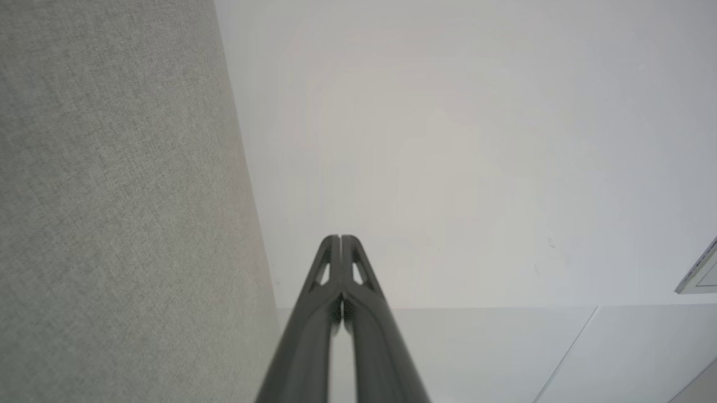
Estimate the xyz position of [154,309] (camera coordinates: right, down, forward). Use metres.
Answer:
(-0.137, 0.073, 0.199)

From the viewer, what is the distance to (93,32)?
5.87 inches

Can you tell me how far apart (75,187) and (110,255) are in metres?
0.043

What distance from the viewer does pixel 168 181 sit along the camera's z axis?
214mm

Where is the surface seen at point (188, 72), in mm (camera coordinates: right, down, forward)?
(-143, -109, 246)

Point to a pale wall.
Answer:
(447, 134)

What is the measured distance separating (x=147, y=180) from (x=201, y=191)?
0.068m

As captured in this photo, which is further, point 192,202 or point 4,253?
point 192,202

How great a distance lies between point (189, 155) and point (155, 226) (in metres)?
0.070

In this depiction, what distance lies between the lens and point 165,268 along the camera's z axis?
8.30 inches

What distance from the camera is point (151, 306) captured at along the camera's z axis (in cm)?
19.7

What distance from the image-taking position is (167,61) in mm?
217

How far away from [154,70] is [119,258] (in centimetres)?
12.8

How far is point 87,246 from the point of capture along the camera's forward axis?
14.9cm

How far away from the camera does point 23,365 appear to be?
11.8cm

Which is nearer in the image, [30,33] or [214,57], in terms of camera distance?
[30,33]

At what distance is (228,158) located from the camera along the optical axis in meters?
0.323

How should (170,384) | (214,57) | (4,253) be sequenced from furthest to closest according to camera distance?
(214,57), (170,384), (4,253)
